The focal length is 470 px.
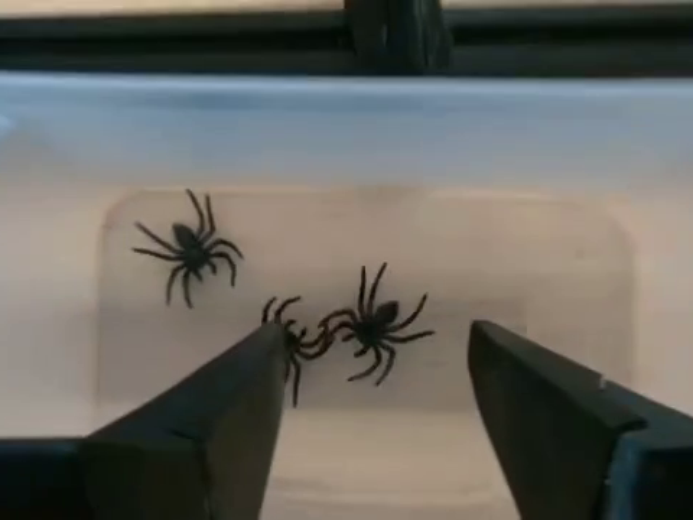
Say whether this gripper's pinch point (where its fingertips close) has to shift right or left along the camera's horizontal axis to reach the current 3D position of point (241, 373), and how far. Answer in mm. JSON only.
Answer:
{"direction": "left", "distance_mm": 26}

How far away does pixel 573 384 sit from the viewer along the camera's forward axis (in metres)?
0.073

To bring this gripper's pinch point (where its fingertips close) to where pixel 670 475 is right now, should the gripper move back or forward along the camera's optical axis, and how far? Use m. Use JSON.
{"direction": "back", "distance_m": 0.059}

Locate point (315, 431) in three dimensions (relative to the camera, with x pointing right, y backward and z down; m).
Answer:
(-0.010, -0.143, 0.052)

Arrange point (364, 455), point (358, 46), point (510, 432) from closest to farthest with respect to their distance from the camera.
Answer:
1. point (510, 432)
2. point (358, 46)
3. point (364, 455)

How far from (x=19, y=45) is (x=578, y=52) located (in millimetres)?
161

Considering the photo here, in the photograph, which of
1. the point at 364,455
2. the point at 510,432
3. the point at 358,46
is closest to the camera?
the point at 510,432

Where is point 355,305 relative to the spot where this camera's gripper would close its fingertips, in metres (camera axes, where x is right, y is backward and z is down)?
(-0.006, -0.034, -0.005)

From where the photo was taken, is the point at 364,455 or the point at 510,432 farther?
the point at 364,455

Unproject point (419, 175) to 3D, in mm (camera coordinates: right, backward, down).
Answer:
(21, -137, -25)

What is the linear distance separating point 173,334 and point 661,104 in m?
0.139

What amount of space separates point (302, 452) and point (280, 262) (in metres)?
0.059

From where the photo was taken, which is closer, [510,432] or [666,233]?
[510,432]

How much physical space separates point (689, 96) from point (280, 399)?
98mm

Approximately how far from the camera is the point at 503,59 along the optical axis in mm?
127

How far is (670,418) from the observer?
63mm

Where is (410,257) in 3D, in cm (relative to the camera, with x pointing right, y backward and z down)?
(1.9, -14.2, -0.1)

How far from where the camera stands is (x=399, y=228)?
0.143 metres

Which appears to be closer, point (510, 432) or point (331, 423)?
point (510, 432)

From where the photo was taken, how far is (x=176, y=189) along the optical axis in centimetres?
14.8

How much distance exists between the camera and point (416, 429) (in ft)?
0.462

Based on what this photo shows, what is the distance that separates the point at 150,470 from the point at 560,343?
125 mm

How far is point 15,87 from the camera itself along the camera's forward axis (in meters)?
0.086

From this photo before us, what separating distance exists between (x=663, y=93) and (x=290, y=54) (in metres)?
0.091

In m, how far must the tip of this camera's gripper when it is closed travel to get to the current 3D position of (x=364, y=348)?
0.035

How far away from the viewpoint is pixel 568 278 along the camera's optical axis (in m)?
0.138

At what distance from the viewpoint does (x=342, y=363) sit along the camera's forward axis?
0.143 m
